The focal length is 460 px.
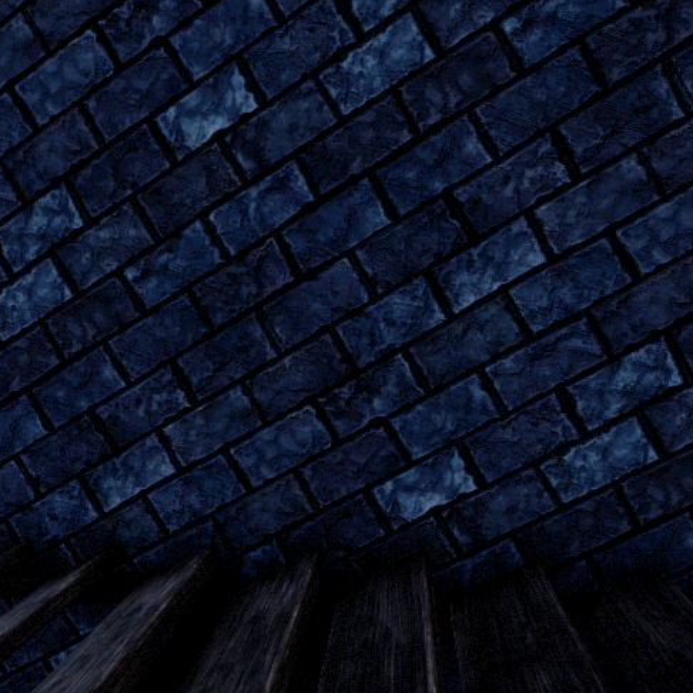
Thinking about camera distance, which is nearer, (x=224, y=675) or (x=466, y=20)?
(x=224, y=675)

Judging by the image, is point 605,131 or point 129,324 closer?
point 605,131

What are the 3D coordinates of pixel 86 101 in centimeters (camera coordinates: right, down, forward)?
(-91, -85, 165)

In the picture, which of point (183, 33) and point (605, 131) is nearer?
point (605, 131)

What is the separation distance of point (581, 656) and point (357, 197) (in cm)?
146

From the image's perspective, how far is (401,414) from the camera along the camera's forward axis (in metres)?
1.58

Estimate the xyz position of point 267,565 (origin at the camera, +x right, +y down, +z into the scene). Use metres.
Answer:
(-0.29, 0.82, 1.67)

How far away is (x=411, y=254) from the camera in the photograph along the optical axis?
1.54 meters

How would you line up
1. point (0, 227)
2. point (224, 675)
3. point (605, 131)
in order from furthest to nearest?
point (0, 227) → point (605, 131) → point (224, 675)

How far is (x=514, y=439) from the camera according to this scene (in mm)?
1537

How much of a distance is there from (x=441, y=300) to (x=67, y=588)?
1536 mm

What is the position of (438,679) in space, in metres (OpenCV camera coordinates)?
(0.22, 0.78, 1.04)

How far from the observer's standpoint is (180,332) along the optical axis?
65.3 inches

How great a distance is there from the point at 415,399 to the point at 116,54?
1574mm

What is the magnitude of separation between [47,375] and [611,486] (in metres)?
2.06

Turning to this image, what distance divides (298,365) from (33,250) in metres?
1.07

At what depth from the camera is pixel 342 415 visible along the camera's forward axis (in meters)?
1.60

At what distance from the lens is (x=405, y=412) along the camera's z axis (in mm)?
1577

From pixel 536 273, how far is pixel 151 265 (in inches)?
52.4

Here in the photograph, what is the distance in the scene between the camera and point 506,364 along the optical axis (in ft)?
5.00

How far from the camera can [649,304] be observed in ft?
4.79

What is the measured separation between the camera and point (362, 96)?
60.3 inches

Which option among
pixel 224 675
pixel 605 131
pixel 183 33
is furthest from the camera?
pixel 183 33
